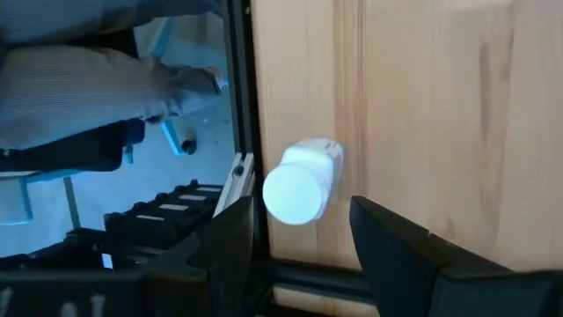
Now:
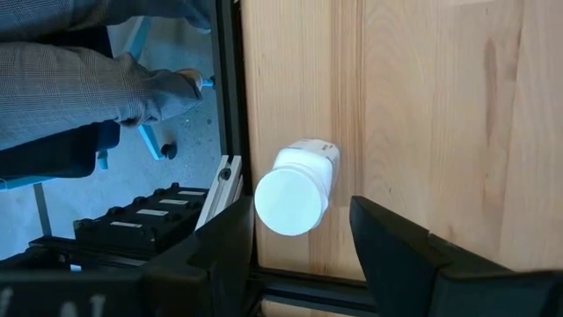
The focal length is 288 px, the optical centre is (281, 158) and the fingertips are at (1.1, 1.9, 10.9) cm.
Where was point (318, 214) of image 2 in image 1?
[319, 207]
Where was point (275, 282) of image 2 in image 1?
[286, 271]
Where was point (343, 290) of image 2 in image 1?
[349, 278]
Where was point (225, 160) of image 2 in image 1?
[239, 157]
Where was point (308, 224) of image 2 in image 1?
[310, 214]
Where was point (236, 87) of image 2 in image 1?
[247, 87]
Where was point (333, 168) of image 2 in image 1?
[334, 164]
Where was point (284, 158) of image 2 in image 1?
[289, 155]
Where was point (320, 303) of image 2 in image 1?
[329, 291]
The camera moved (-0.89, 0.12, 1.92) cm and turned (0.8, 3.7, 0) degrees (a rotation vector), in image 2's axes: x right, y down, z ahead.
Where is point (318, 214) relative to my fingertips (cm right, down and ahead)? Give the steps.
In image 1: (319, 207)
Lens distortion: small
With the camera's turn undone = (319, 207) rotated by (-0.8, -3.7, 0) degrees = (300, 211)
Parallax in x = 300 − 318 = -18 px
Pixels from centre = 300 − 281 = 19 px
Depth = (focal length × move right − pixels from centre × move ahead) ÷ parallax = (288 × (-0.89) − 19 × 1.92) ÷ (-18) = (-256.32 − 36.48) ÷ (-18) = -292.8 ÷ (-18) = 16.3 cm
Right of the camera = (x − centre x) × depth ÷ focal length = (318 − 281) × 16.3 ÷ 288 = 2.1 cm
Down from the camera = (y − centre y) × depth ÷ focal length = (214 − 158) × 16.3 ÷ 288 = 3.2 cm
Offset = (right, down, depth) − fingertips = (2.1, 3.2, 16.3) − (1.1, 1.9, 10.9) = (1.0, 1.3, 5.4) cm
Between the fingers? no
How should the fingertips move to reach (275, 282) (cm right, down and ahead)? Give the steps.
In image 1: (286, 271)
Lens distortion: small
With the camera's turn undone = (286, 271) rotated by (-0.8, -3.7, 0) degrees = (267, 276)
Parallax in x = 267 − 275 = -8 px, too small to triangulate
Estimated depth ≈ 25.6 cm
Right of the camera = (x − centre x) × depth ÷ focal length = (275 − 281) × 25.6 ÷ 288 = -0.5 cm
Down from the camera = (y − centre y) × depth ÷ focal length = (282 − 158) × 25.6 ÷ 288 = 11.0 cm
Offset = (right, down, depth) − fingertips = (-0.5, 11.0, 25.6) − (1.1, 1.9, 10.9) = (-1.6, 9.1, 14.7) cm
Between the fingers? no
